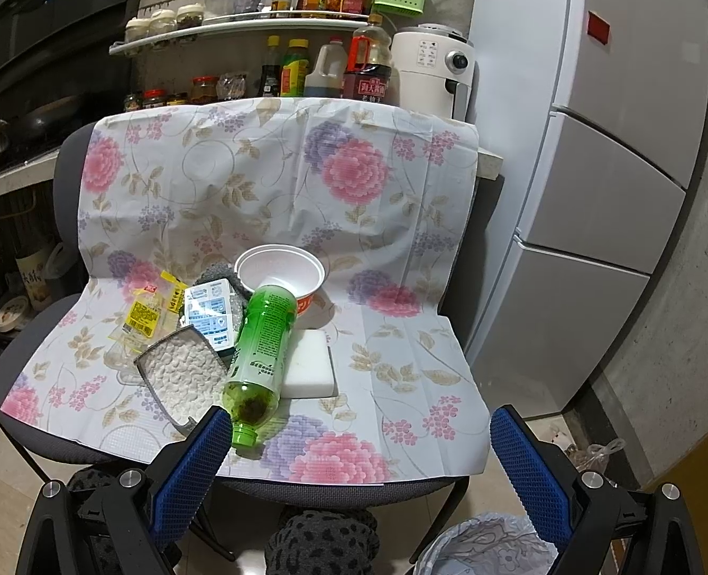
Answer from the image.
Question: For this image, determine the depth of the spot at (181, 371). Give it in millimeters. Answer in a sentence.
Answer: From the lens, the spot at (181, 371) is about 344mm away.

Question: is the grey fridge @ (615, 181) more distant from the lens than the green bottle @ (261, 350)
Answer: Yes.

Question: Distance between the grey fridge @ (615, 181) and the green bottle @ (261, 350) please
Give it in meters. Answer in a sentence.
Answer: The actual distance between the grey fridge @ (615, 181) and the green bottle @ (261, 350) is close to 0.688m.

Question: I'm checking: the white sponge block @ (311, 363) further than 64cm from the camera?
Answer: No.

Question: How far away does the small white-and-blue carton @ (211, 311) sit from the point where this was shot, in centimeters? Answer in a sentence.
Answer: The depth of the small white-and-blue carton @ (211, 311) is 40.0cm.

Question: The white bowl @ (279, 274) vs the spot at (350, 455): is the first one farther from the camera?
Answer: Yes.

